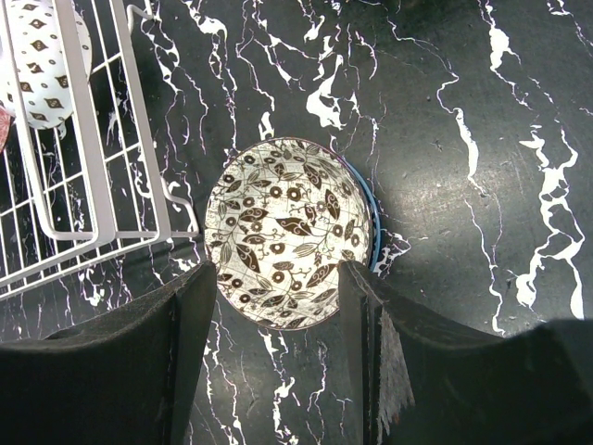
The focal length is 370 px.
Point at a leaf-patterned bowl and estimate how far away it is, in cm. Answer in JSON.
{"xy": [287, 215], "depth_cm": 26.8}
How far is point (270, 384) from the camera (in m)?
0.302
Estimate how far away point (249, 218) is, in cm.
26.7
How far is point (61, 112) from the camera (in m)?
0.327
